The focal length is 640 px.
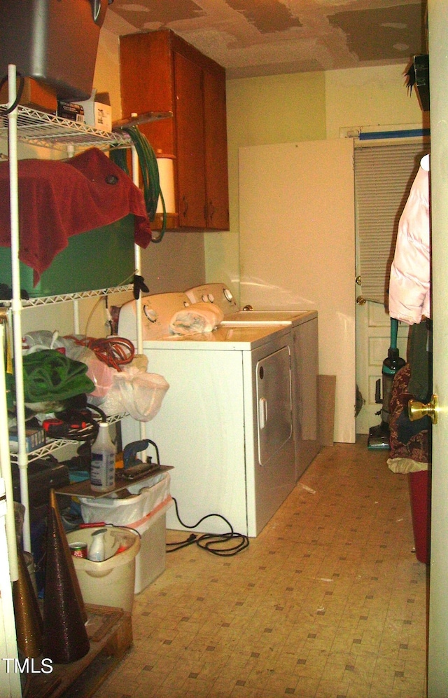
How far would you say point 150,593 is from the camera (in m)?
2.49

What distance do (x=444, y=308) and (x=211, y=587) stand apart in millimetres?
1681

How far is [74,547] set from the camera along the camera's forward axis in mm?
2168

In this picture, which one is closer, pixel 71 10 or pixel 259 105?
pixel 71 10

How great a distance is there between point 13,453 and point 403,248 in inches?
54.3

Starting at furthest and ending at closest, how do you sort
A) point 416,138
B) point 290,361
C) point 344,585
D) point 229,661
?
point 416,138 → point 290,361 → point 344,585 → point 229,661

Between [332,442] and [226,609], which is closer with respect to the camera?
[226,609]

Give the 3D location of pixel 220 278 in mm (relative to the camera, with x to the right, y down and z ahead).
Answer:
(-28, -521, 4754)

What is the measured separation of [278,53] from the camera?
3.90 meters

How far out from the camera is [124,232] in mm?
2600

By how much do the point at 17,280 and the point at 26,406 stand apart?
17.6 inches

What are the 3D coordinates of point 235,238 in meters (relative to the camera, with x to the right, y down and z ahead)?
(0.08, -0.81, 4.70)

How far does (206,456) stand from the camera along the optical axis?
3.00 m

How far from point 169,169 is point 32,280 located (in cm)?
154

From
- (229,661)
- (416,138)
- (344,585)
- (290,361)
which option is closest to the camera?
(229,661)

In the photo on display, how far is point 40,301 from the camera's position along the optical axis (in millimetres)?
2133

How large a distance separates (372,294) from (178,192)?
1.64 metres

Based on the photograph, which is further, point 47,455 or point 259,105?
point 259,105

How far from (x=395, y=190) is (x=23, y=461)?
129 inches

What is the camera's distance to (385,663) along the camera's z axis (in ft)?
6.61

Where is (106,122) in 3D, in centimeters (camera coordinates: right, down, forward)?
(-45, -86, 245)

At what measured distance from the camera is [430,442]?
7.39ft

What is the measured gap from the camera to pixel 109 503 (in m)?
2.40
